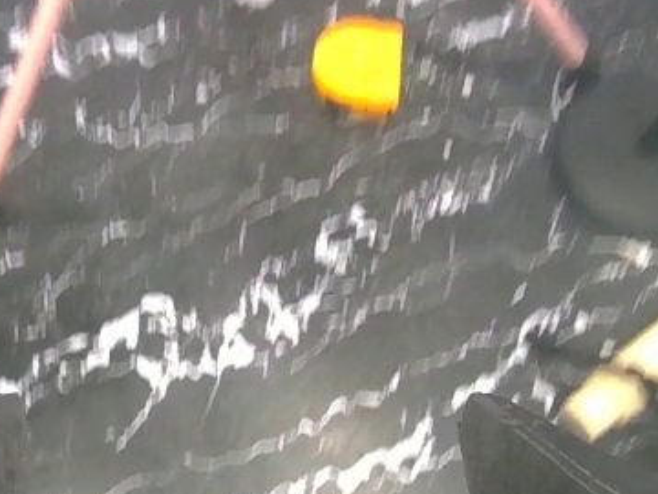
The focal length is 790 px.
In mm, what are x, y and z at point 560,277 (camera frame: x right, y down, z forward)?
(138, 19, 494)

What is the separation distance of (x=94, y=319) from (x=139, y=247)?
0.05 m

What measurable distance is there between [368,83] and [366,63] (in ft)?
0.05

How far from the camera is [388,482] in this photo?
444 millimetres

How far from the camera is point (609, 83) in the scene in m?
0.53

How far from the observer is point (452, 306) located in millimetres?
484

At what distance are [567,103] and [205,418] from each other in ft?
1.01

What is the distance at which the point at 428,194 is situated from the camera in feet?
1.67

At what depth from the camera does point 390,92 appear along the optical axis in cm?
50.8

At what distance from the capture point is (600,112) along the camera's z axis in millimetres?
517

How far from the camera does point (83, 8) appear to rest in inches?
21.42

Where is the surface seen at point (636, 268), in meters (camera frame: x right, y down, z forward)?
(0.185, 0.014, 0.499)

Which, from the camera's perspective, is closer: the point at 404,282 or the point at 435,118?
the point at 404,282

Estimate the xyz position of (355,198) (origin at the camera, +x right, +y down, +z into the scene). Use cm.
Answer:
(1.5, -3.0, 50.5)

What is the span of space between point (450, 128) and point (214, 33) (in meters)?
0.17

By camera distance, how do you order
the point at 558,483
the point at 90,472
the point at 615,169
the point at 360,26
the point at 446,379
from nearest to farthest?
1. the point at 558,483
2. the point at 90,472
3. the point at 446,379
4. the point at 615,169
5. the point at 360,26

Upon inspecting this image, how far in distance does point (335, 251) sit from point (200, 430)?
0.14m

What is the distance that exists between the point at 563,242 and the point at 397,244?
0.10 m

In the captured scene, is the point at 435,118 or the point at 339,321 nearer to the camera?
the point at 339,321

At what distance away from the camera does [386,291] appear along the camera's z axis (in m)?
0.48

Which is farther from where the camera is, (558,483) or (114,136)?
(114,136)

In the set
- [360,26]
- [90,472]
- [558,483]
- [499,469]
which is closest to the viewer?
[558,483]

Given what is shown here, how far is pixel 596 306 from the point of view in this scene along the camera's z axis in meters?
0.49
